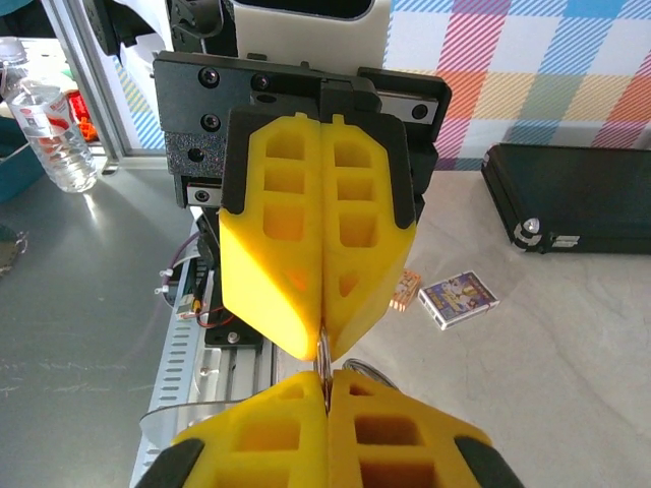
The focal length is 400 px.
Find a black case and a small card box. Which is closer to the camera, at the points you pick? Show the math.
Black case: pixel (570, 203), depth ≈ 59.0 cm
Small card box: pixel (460, 298), depth ≈ 52.4 cm
Compare the depths: 52.4 < 59.0
Closer to the camera: small card box
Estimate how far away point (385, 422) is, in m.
0.07
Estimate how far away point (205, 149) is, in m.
0.14
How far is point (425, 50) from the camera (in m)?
0.64
